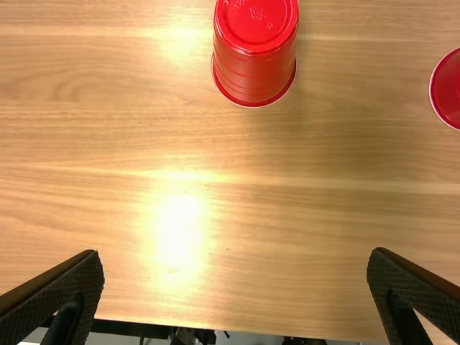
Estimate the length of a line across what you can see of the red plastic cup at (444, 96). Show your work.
Actual size ≈ 7.3 cm
Endpoints: (444, 57), (444, 122)
Size in the image = 122 − 57 = 65 px
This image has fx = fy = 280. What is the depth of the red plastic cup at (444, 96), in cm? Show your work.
Distance from the camera = focal length × actual size ÷ size in the image = 280 × 7.3 ÷ 65 = 31.4 cm
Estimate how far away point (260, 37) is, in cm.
21.0
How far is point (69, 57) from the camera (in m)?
0.331
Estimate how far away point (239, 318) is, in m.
0.330
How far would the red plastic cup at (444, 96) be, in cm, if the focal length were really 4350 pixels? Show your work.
Distance from the camera = focal length × actual size ÷ size in the image = 4350 × 7.3 ÷ 65 = 488.5 cm
